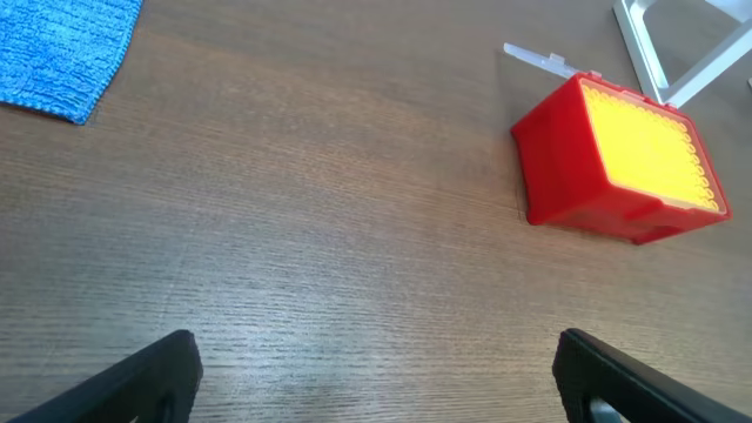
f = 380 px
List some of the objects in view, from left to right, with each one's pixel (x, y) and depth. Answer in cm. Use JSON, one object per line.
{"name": "blue cloth", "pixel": [58, 56], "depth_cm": 17.1}
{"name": "red pipette tip box", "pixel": [597, 155], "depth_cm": 21.9}
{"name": "silver metal stand", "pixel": [637, 49], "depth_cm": 42.1}

